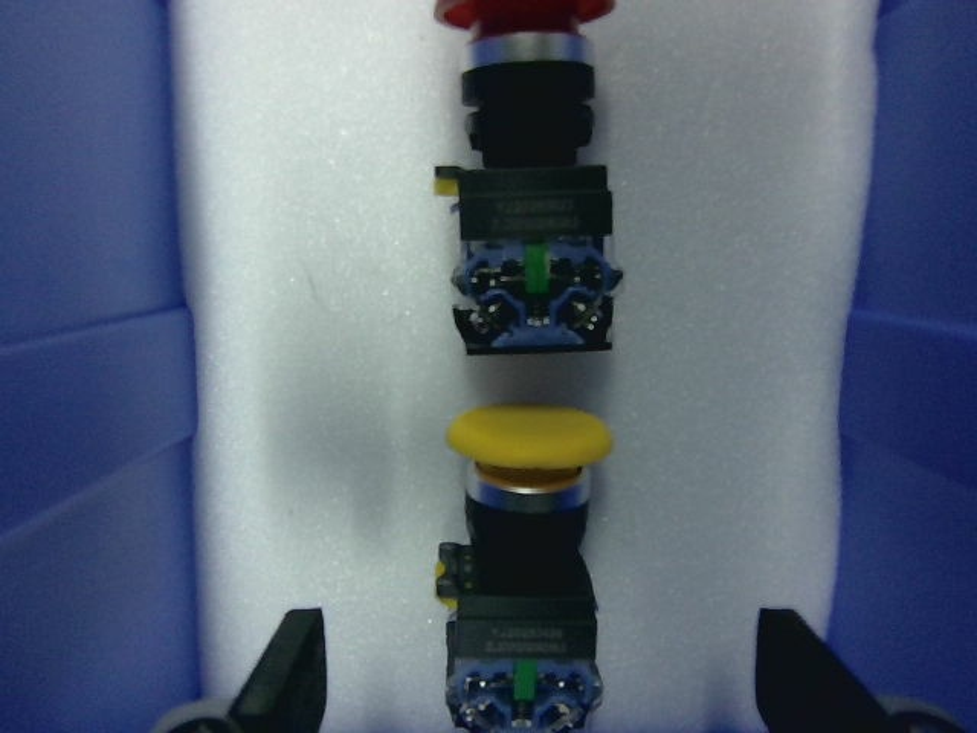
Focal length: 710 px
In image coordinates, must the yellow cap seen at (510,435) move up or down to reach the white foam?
Up
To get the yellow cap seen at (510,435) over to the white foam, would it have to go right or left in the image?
Left
